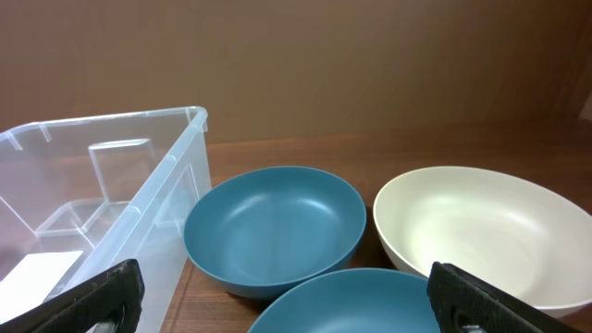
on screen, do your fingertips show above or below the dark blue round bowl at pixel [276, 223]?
Below
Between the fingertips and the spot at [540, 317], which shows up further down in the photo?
The spot at [540, 317]
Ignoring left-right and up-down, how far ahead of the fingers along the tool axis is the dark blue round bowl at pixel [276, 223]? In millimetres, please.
Roughly 247 millimeters
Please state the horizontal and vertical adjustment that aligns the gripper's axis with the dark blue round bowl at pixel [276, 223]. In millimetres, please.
24 millimeters left / 156 millimeters down
